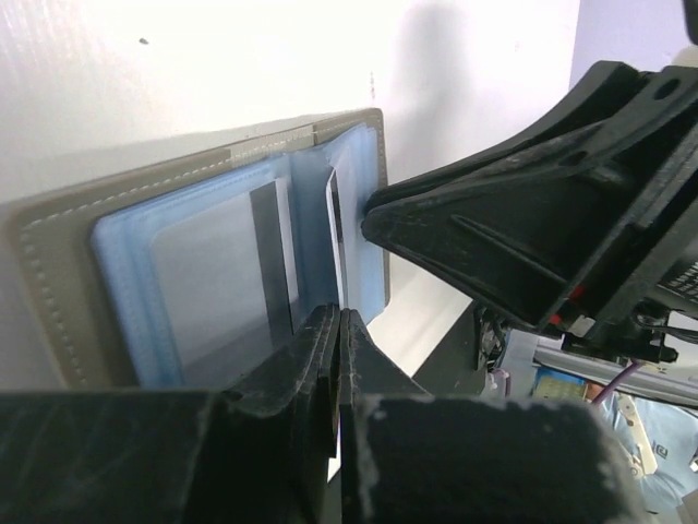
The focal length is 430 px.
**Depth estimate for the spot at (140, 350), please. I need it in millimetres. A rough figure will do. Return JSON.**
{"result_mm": 108}

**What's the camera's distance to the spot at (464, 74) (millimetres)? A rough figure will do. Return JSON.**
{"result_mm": 273}

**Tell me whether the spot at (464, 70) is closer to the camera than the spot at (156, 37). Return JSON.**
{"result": false}

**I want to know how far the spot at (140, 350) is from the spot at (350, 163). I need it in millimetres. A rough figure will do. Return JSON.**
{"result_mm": 106}

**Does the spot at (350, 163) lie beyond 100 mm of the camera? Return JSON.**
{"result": true}

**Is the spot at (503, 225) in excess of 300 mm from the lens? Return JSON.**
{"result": false}

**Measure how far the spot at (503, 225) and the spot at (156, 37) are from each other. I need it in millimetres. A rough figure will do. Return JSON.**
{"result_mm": 130}

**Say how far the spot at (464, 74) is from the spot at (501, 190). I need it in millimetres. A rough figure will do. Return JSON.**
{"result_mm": 148}

